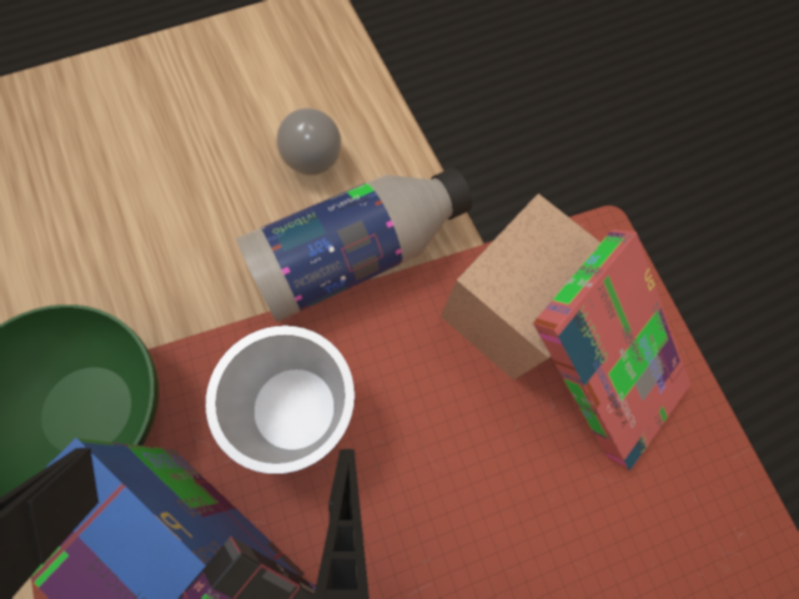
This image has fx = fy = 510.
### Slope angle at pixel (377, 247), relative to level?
48°

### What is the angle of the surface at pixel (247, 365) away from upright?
10°

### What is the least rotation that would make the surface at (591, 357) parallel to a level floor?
42°

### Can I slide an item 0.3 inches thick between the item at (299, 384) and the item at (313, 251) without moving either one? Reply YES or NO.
YES

